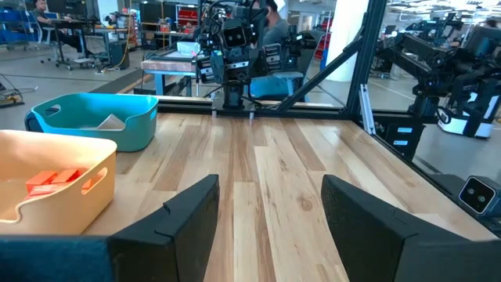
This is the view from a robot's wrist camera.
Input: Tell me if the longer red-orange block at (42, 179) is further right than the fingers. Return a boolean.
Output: False
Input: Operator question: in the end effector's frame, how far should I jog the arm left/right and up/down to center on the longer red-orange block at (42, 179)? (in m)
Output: 0.293 to the left and 0.105 down
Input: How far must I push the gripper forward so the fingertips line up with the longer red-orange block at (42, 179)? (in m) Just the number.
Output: 0.202
